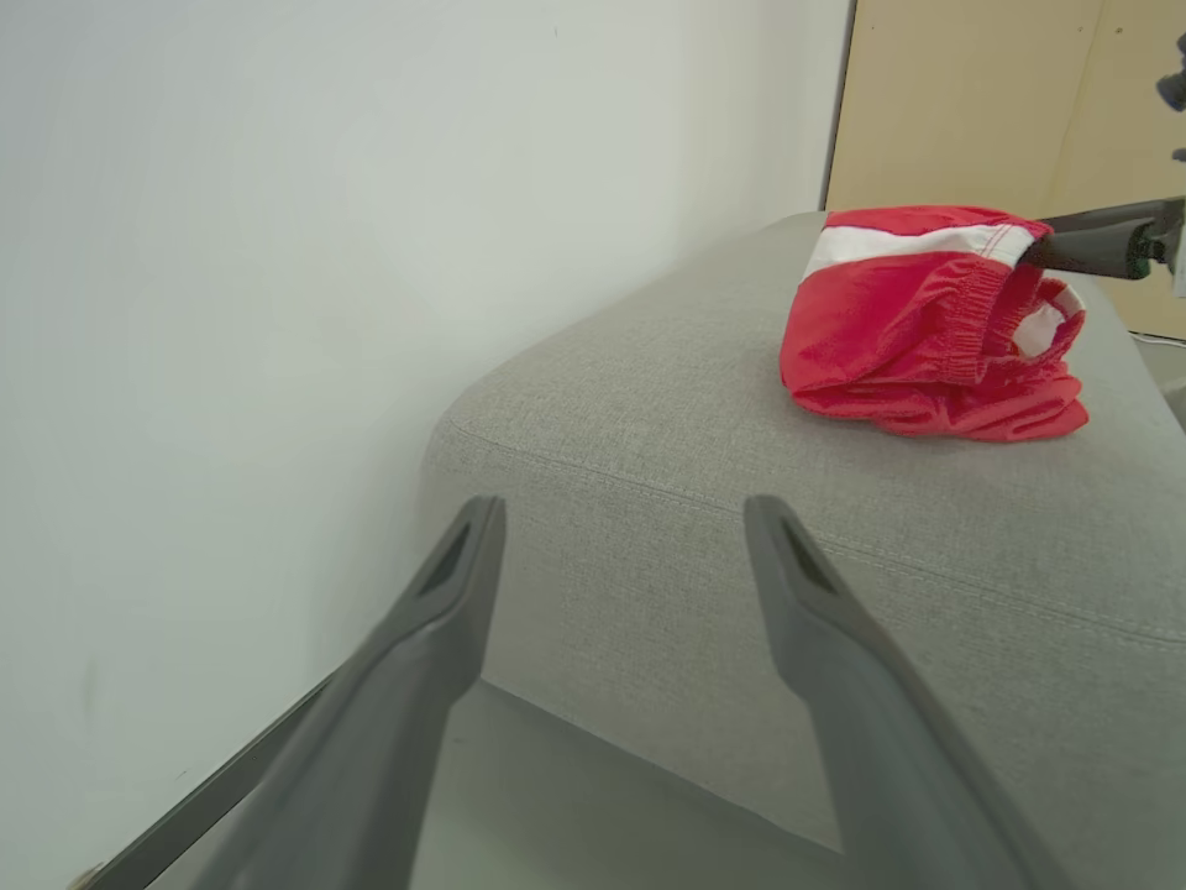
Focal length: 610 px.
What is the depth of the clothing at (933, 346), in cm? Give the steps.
True span ≈ 12.8 cm
Edge pixels: (933, 207), (933, 434)
Apparent span = 434 - 207 = 227 px
Depth = focal length · true span / apparent span = 610 · 12.8 / 227 = 34.4 cm
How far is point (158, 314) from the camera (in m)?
0.369
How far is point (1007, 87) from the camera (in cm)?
138.2
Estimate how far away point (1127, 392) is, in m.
0.428
